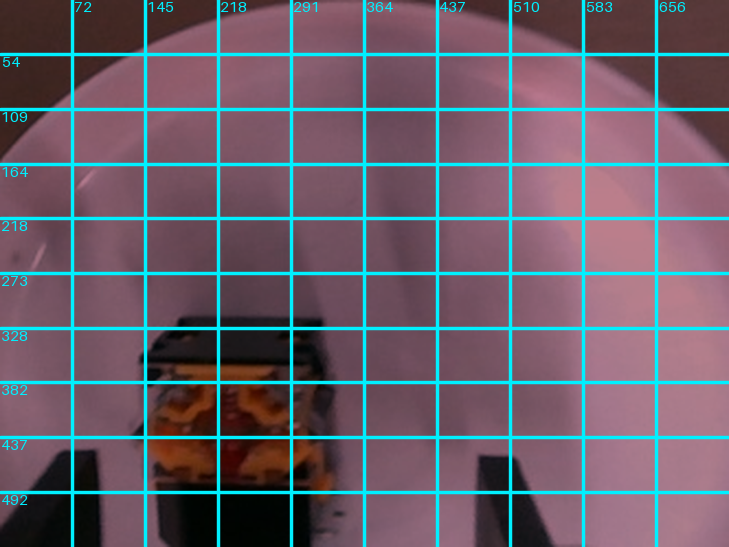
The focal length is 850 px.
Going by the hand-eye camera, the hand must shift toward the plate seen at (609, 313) up.
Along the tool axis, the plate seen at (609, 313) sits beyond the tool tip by 0.4 inches.
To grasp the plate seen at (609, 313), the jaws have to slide right.
